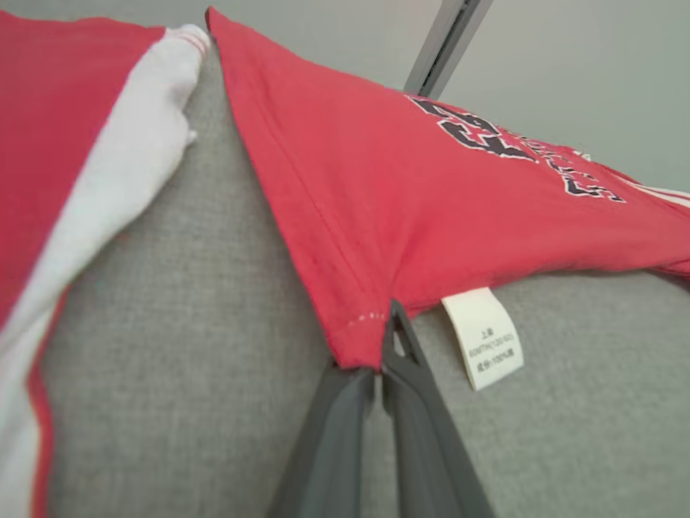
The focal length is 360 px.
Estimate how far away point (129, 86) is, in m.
0.12
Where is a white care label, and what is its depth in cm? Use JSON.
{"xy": [488, 336], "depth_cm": 12.0}
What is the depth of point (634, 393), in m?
0.14
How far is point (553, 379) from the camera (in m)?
0.13
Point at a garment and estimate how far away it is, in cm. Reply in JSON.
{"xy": [434, 206], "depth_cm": 14.7}
